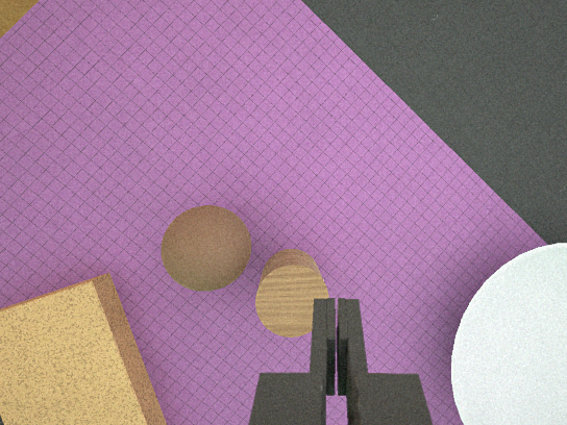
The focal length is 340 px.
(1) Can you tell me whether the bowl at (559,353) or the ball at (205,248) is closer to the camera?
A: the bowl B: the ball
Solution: B
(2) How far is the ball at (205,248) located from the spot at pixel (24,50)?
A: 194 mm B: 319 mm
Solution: A
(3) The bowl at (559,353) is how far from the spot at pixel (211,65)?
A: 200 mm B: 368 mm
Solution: B
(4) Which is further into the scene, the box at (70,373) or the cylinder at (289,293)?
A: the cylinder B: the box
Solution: B
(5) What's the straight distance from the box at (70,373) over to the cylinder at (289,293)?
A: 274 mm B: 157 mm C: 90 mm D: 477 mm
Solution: B
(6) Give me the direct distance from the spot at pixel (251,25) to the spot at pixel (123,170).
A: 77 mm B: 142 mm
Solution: B
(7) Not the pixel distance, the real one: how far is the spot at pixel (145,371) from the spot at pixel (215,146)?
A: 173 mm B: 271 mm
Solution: A
